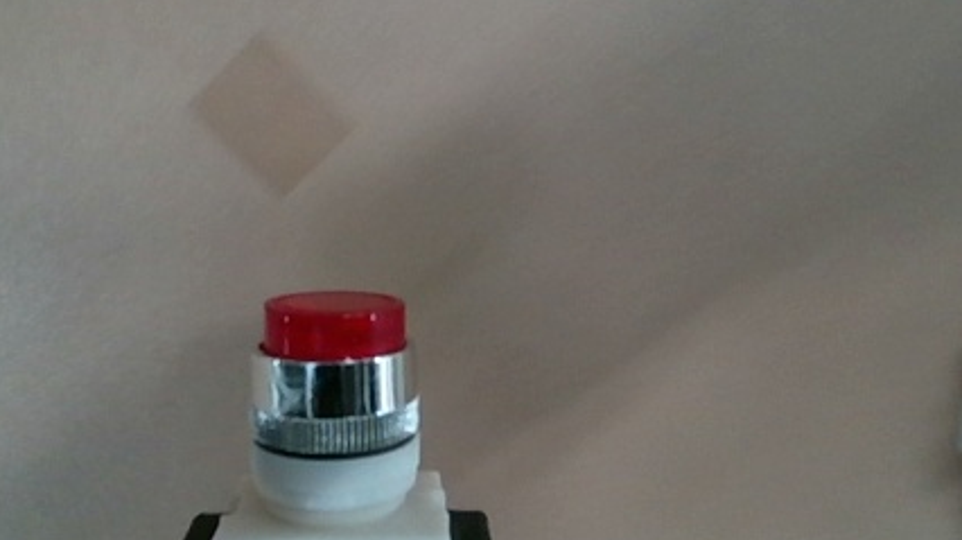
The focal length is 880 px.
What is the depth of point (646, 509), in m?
0.221
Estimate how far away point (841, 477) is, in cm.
22.1
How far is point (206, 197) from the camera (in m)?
0.198
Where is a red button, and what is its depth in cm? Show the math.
Pixel: (330, 324)
Endpoints: (265, 326), (405, 326)
Size in the image = 405 - 265 = 140 px
Real size ~ 2.3 cm
Distance from the camera = focal length * real size / size in the image = 880 * 2.3 / 140 = 14.5 cm
